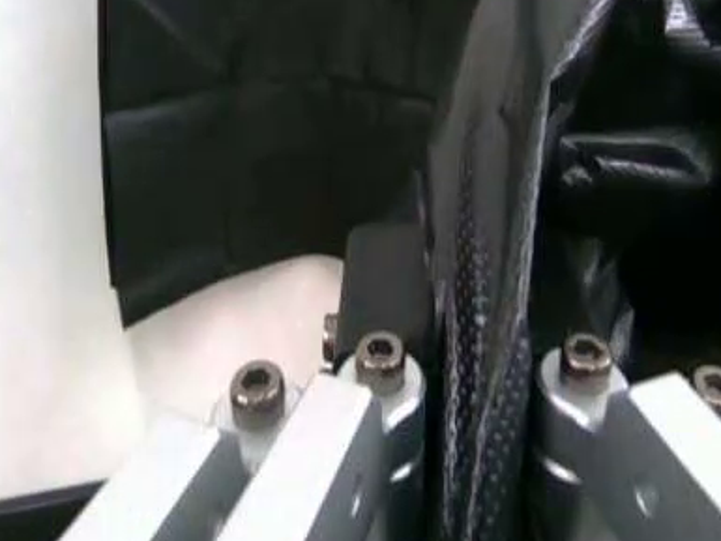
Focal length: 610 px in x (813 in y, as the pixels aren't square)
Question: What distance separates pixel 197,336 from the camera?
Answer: 50.8 cm

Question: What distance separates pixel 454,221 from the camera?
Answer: 10.3 cm

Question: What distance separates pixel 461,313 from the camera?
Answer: 9.5 cm

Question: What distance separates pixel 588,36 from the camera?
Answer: 10.6 cm

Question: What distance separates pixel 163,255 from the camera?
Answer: 42.5 cm

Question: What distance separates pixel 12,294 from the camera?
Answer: 44.2 cm

